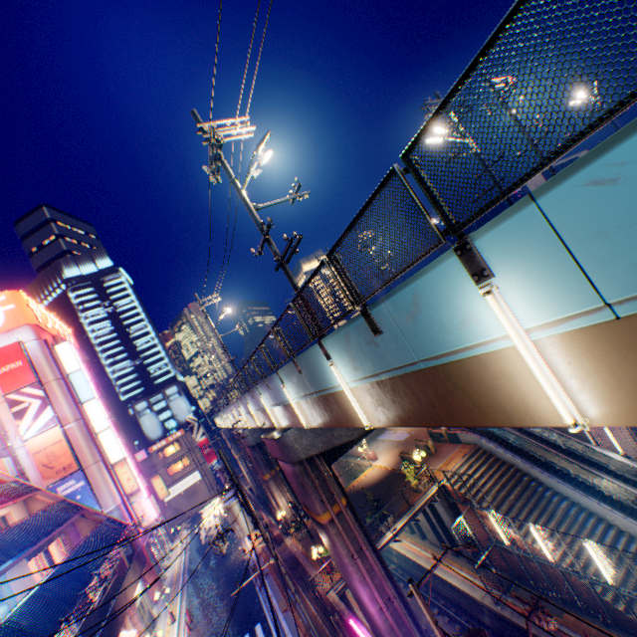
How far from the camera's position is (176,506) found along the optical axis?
171 feet

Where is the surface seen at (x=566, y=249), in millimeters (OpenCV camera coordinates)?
(2345, -653, 3008)

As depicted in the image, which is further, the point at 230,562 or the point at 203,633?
the point at 230,562

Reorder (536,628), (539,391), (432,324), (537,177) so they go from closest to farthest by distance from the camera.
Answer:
(539,391), (432,324), (536,628), (537,177)

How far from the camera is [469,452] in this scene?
2275 cm

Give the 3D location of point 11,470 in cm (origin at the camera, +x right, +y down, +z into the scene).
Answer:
(-2541, 1256, 2636)

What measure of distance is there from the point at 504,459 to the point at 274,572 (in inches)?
702

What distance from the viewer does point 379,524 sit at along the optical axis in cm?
1936

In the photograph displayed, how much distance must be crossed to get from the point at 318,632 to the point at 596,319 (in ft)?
64.0

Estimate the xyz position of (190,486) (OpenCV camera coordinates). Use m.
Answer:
(-21.50, 28.19, 53.53)

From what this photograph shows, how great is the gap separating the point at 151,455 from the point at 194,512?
38.0 ft

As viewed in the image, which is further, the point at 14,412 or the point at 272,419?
the point at 14,412

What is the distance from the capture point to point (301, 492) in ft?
52.0

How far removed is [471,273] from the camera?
3.89 m

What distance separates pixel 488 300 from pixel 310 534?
24.1 m

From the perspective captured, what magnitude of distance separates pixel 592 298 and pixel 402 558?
1247 inches

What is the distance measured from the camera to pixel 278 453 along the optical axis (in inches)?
628

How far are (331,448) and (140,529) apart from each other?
26.1 meters

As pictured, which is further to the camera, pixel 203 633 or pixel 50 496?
pixel 50 496

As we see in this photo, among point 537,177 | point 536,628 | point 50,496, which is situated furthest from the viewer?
point 537,177

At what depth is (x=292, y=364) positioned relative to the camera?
35.8 feet

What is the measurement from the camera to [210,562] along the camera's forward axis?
3041 cm

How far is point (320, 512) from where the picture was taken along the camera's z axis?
14883 mm
